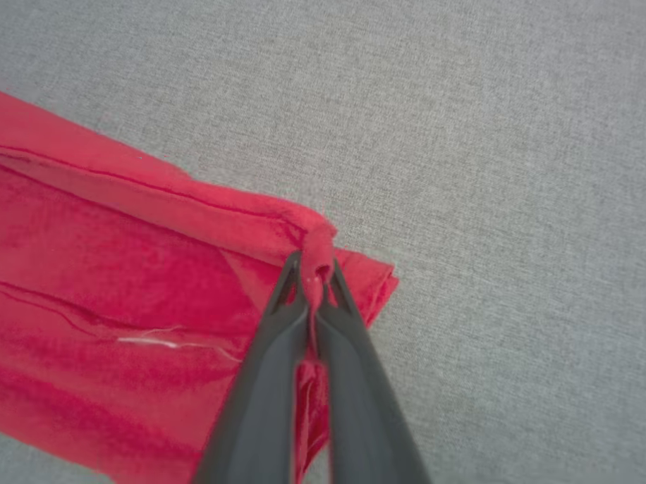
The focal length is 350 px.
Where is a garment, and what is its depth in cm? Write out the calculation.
Pixel: (63, 271)
Edges: (5, 432), (125, 146)
Span in pixels = √((125 - 5)² + (432 - 146)²) = 310 px
Real span ≈ 14.8 cm
Distance from the camera = focal length × real span / span in pixels = 350 × 14.8 / 310 = 16.7 cm
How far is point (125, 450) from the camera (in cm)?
15.1
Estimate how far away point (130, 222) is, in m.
0.172
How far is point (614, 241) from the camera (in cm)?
16.1
